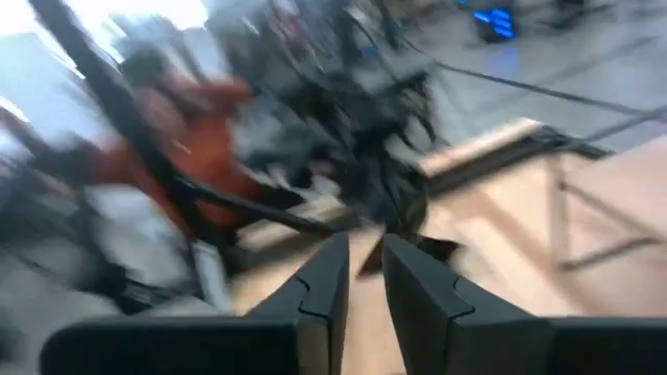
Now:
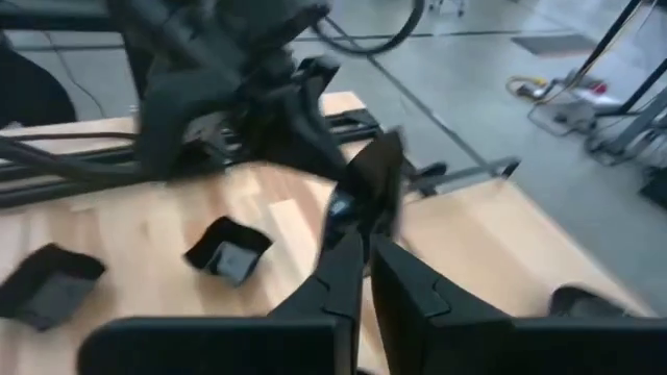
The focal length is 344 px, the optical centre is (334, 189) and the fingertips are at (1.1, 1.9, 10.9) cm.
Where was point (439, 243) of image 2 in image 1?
[629, 191]
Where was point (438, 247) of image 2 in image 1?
[628, 195]
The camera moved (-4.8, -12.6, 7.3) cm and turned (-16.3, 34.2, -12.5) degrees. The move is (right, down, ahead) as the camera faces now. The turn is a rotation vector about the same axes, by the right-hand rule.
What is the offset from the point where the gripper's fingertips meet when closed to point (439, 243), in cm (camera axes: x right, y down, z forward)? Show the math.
Match in image 1: (629, 191)
Lens distortion: small
Corrected for the turn = (629, 191) rotated by (16.3, -34.2, 12.5) degrees = (379, 131)
Disparity in y = 131 − 243 = -112 px
Pixels from centre = 131 − 189 = -58 px
Depth = (focal length × move down − pixels from centre × move ahead) ÷ disparity = (344 × (-12.6) − (-58) × 7.3) ÷ (-112) = (-4334.4 − (-423.4)) ÷ (-112) = -3911 ÷ (-112) = 34.9 cm
Right of the camera = (x − centre x) × depth ÷ focal length = (439 − 334) × 34.9 ÷ 344 = 10.7 cm
Down from the camera = (y − centre y) × depth ÷ focal length = (243 − 189) × 34.9 ÷ 344 = 5.5 cm
From the fingertips = (right, down, depth) − fingertips = (10.7, 5.5, 34.9) − (1.1, 1.9, 10.9) = (9.6, 3.6, 24.0) cm
Between the fingers? no
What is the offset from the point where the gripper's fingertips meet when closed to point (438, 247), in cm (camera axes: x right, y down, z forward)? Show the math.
Match in image 1: (628, 195)
Lens distortion: small
Corrected for the turn = (628, 195) rotated by (16.3, -34.2, 12.5) degrees = (378, 134)
Disparity in y = 134 − 247 = -113 px
Pixels from centre = 134 − 189 = -55 px
Depth = (focal length × move down − pixels from centre × move ahead) ÷ disparity = (344 × (-12.6) − (-55) × 7.3) ÷ (-113) = (-4334.4 − (-401.5)) ÷ (-113) = -3932.9 ÷ (-113) = 34.8 cm
Right of the camera = (x − centre x) × depth ÷ focal length = (438 − 334) × 34.8 ÷ 344 = 10.5 cm
Down from the camera = (y − centre y) × depth ÷ focal length = (247 − 189) × 34.8 ÷ 344 = 5.9 cm
From the fingertips = (right, down, depth) − fingertips = (10.5, 5.9, 34.8) − (1.1, 1.9, 10.9) = (9.4, 4.0, 23.9) cm
Between the fingers? no
